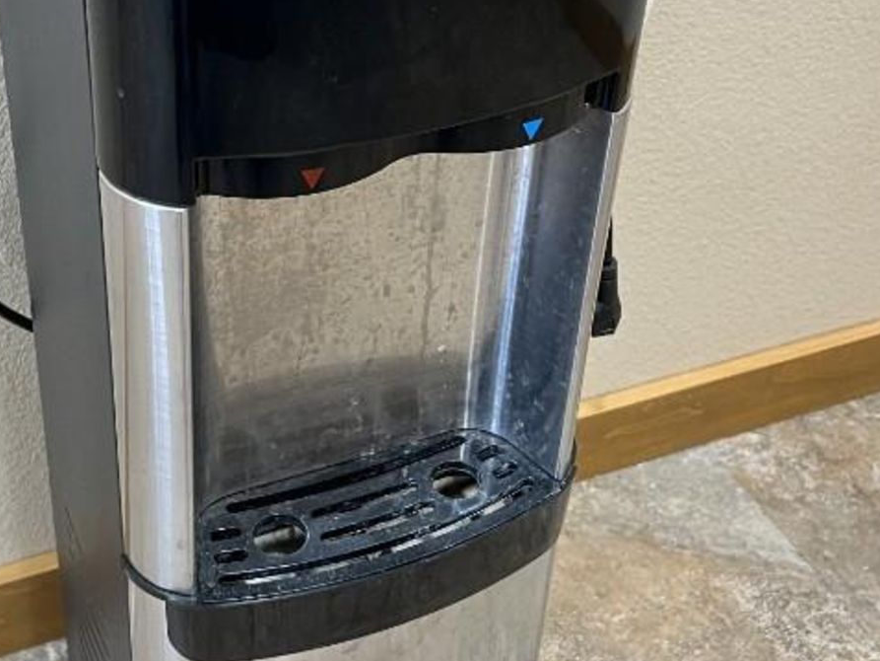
(1) Quick check: how far is the drip tray near (366, 517) from the water cooler near (313, 100)? Don't use digits.
Solution: thirty-nine centimetres
(2) Is the drip tray further away from the camera than the water cooler? Answer yes or no.
Solution: yes
(3) Distance from point (402, 600) to point (514, 5)? Don't use digits.
Solution: forty-six centimetres
